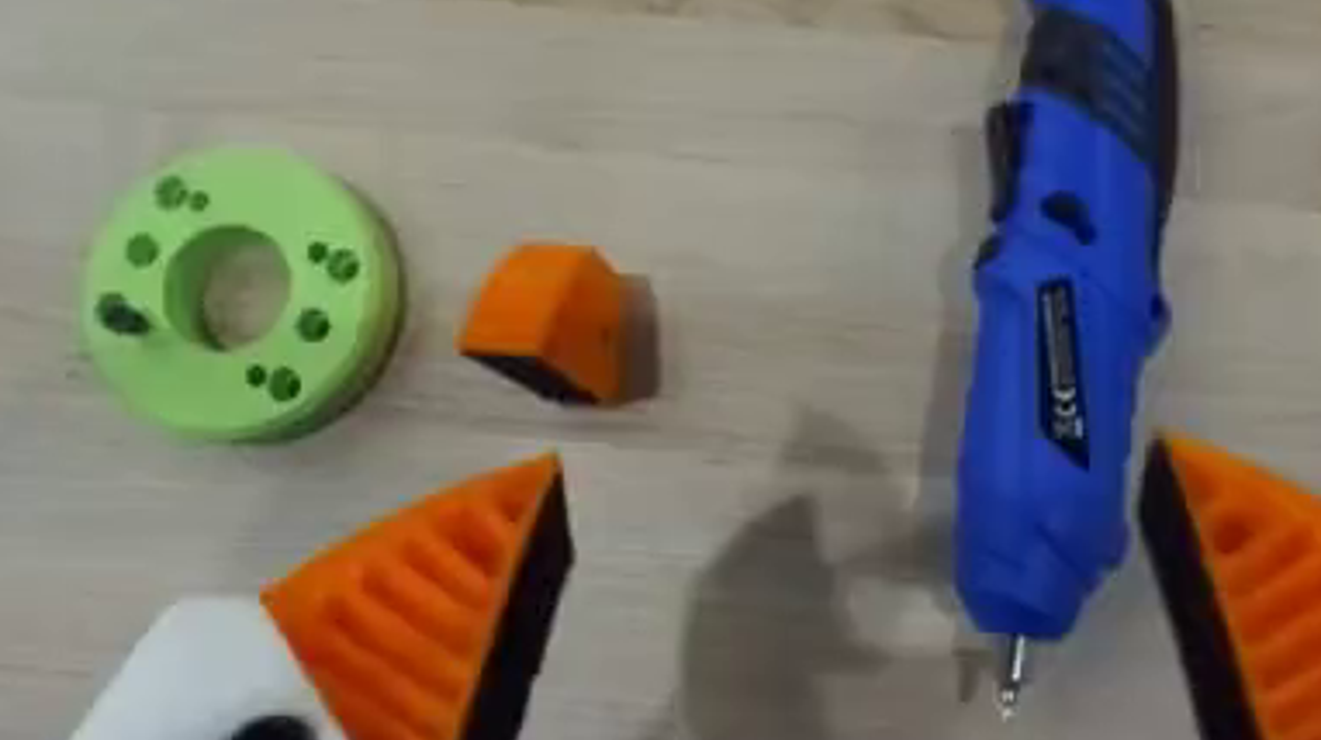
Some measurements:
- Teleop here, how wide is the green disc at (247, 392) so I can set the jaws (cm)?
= 9.1
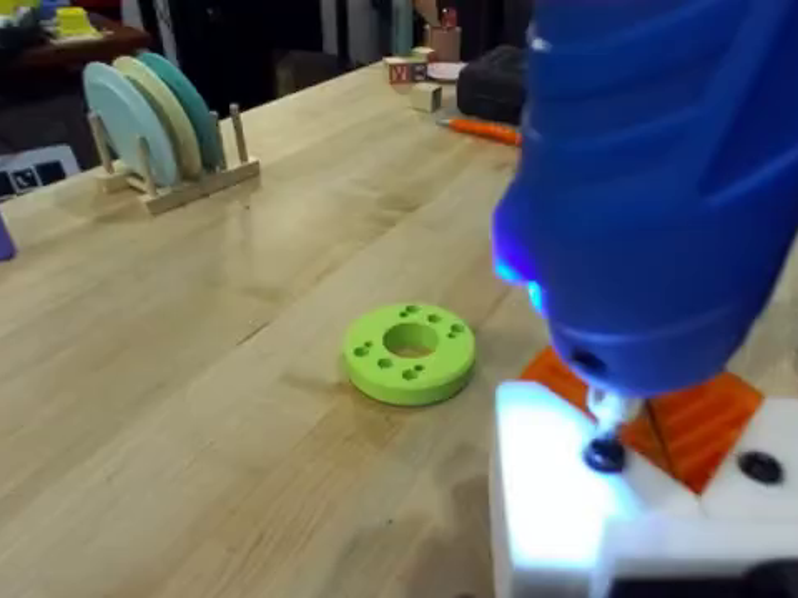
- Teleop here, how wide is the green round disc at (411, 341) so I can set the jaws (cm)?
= 8.6
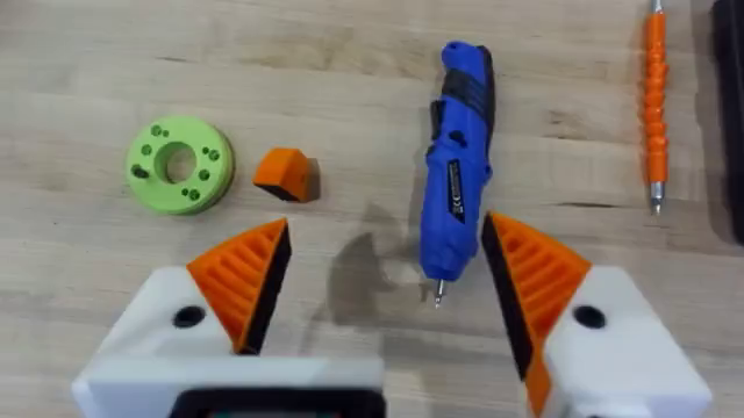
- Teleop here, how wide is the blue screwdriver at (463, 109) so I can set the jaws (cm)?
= 5.2
